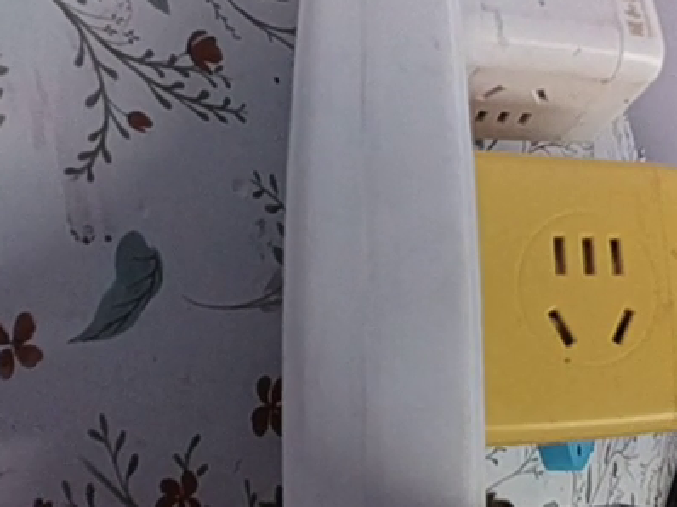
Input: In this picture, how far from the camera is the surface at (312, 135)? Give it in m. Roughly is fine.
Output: 0.09 meters, roughly.
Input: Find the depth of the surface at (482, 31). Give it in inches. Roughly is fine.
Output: 5 inches or so.
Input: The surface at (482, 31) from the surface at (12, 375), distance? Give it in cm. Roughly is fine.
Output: About 12 centimeters apart.
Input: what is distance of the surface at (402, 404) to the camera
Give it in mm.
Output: 79 millimeters, roughly.
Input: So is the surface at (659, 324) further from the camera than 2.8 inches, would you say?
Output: yes
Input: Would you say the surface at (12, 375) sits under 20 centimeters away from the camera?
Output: yes
